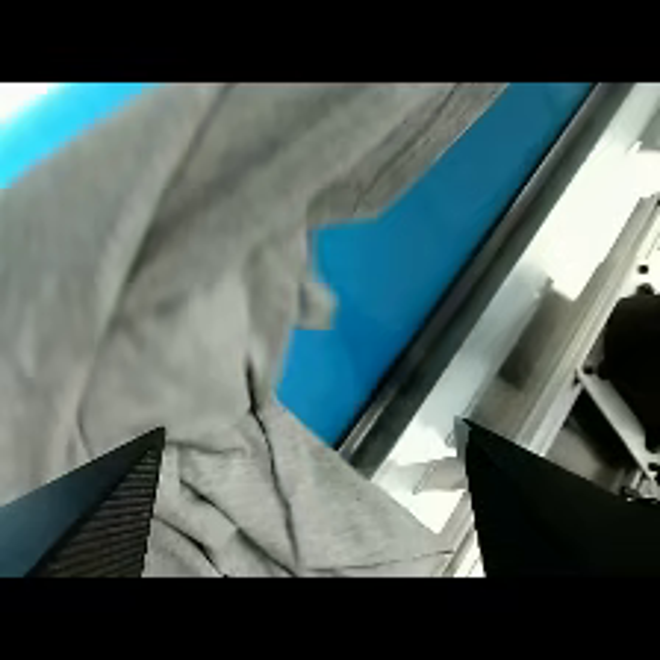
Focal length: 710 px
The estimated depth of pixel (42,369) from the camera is 38.2cm.
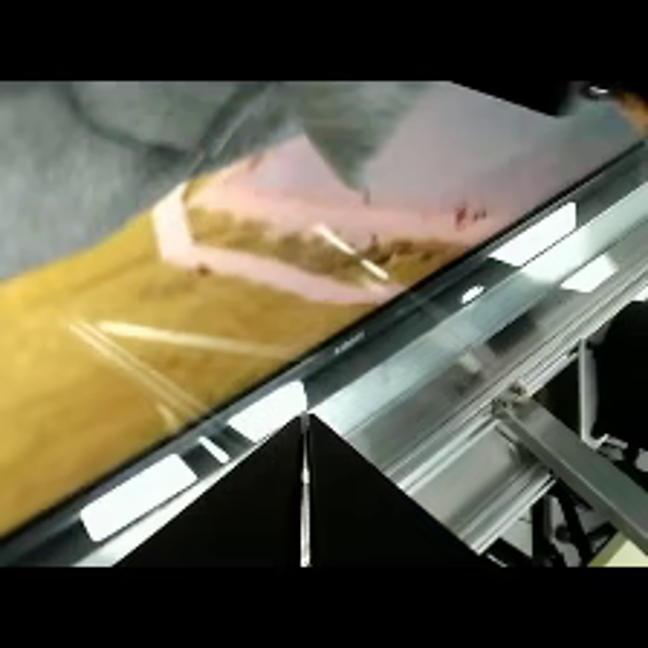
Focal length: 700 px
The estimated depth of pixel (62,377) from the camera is 35.9cm.
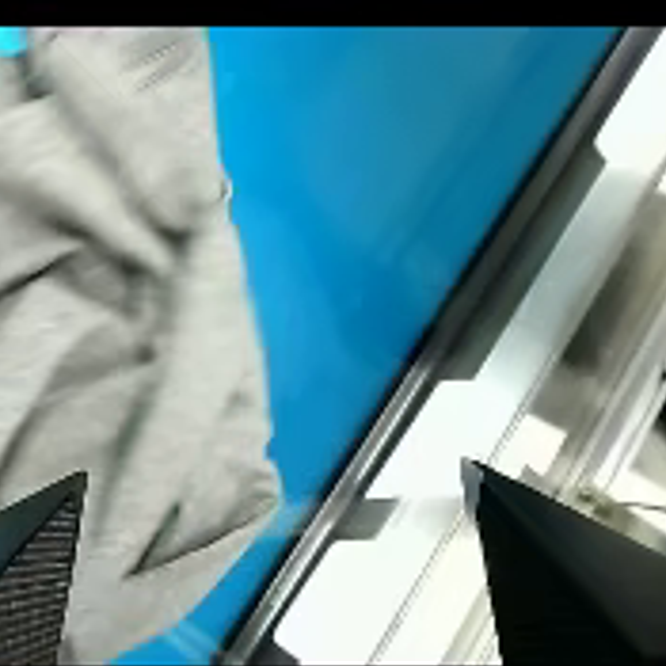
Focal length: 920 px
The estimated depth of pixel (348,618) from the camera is 44.1cm.
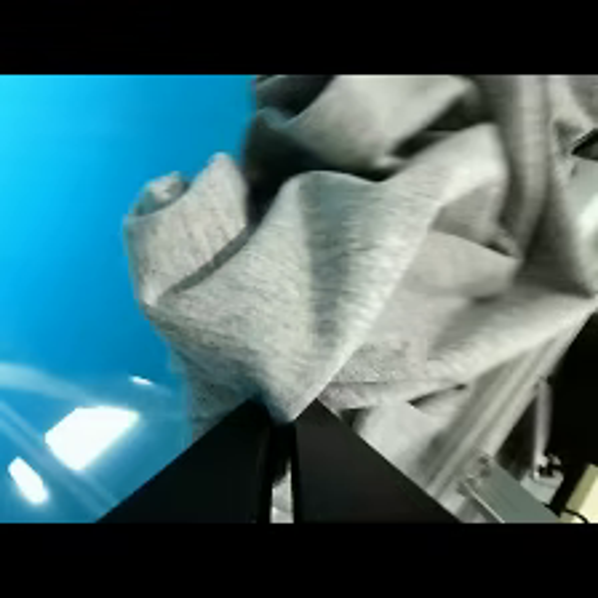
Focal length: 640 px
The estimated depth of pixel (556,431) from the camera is 58.7cm.
